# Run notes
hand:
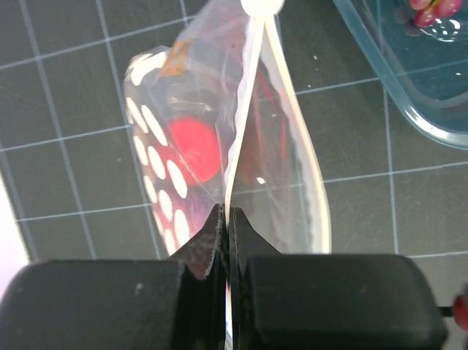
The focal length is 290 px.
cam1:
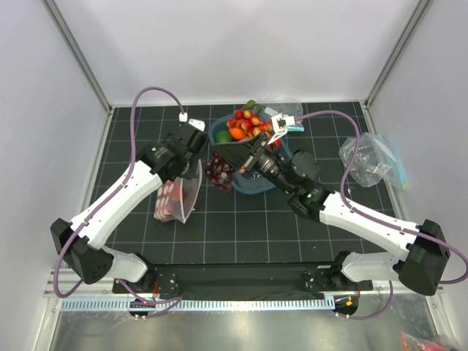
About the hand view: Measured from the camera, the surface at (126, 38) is 347 millimetres away.
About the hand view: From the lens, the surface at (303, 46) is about 316 millimetres away.
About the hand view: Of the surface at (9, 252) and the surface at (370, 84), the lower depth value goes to the surface at (370, 84).
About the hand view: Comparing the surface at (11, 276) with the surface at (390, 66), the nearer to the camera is the surface at (390, 66).
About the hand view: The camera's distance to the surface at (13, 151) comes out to 410 millimetres.
